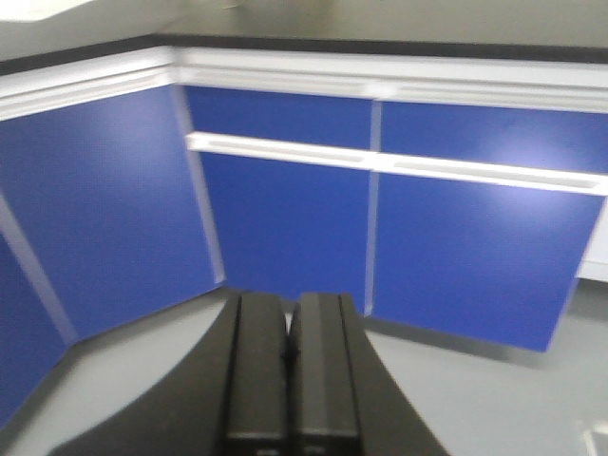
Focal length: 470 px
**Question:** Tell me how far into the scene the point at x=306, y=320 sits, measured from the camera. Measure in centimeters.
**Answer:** Depth: 10.1 cm.

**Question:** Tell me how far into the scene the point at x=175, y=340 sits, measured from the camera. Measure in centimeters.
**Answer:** Depth: 121.2 cm.

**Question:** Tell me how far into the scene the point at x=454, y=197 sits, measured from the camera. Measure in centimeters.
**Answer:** Depth: 82.0 cm.

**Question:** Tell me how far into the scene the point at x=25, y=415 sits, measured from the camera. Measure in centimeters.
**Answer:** Depth: 103.7 cm.

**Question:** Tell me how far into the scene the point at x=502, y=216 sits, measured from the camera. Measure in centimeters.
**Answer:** Depth: 81.6 cm.

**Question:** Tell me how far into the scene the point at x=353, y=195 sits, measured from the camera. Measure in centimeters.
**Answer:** Depth: 88.1 cm.

